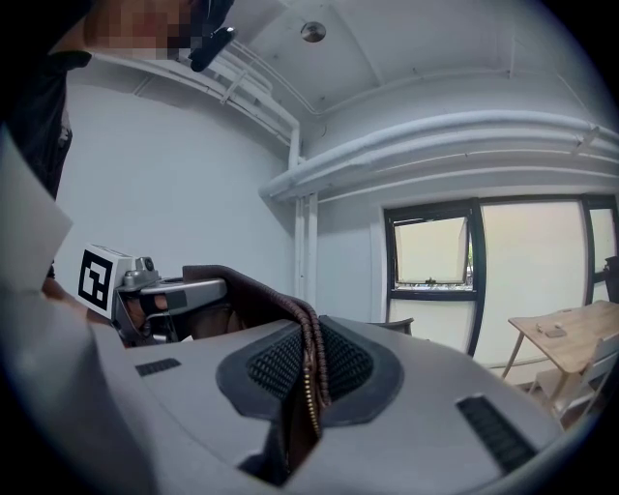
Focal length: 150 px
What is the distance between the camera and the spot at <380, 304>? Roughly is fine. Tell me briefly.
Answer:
The spot at <380, 304> lies at roughly 120 cm from the camera.
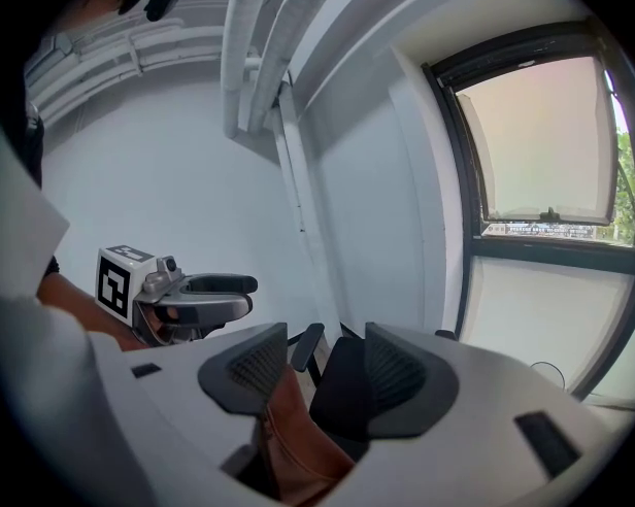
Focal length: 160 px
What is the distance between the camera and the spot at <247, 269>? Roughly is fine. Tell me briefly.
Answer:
The spot at <247, 269> lies at roughly 121 cm from the camera.
